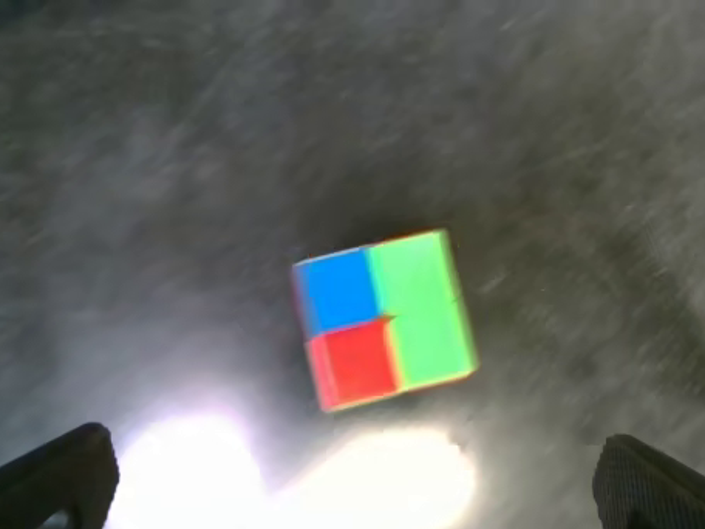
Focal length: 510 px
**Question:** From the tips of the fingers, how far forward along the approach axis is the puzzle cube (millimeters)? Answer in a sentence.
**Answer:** The forward distance from the fingertips along the tool axis to the puzzle cube is 86 mm.

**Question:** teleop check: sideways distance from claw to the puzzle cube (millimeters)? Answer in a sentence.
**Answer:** The left/right gap between the gripper fingers and the puzzle cube measures 6 mm right.

